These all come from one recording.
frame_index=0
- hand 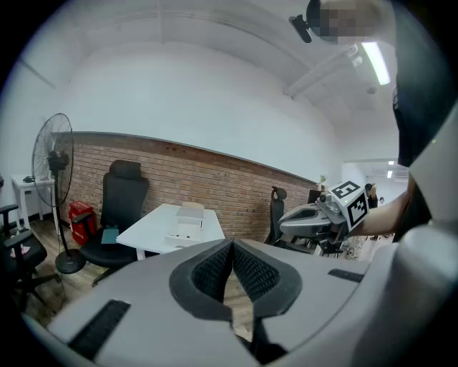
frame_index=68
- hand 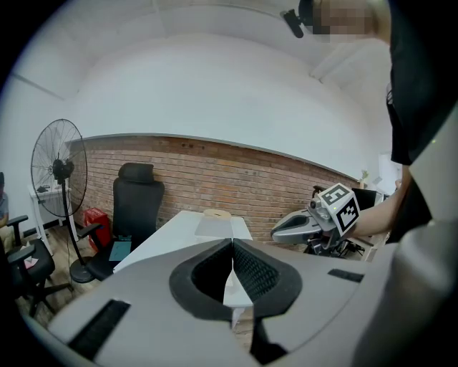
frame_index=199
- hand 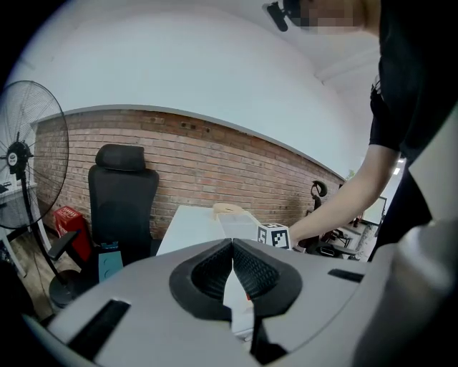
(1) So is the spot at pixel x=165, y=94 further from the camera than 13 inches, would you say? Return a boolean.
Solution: true
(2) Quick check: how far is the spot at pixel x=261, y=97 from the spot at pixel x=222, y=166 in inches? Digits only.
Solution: 26.7
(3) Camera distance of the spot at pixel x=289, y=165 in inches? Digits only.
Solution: 43.9
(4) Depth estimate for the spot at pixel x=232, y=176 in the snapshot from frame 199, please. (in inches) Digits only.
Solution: 36.4
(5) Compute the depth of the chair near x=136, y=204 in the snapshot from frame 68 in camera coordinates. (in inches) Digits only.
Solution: 30.3
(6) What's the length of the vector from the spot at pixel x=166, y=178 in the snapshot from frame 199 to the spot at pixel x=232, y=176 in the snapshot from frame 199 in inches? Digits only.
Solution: 21.0
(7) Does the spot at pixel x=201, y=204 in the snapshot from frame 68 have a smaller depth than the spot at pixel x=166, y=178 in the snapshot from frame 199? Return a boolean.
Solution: false
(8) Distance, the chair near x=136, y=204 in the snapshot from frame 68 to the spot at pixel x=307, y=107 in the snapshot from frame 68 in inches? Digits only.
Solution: 79.4
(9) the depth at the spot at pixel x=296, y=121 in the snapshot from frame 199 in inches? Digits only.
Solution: 35.1
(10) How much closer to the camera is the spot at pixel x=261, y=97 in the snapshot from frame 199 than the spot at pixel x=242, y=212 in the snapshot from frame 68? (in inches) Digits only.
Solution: 13.1
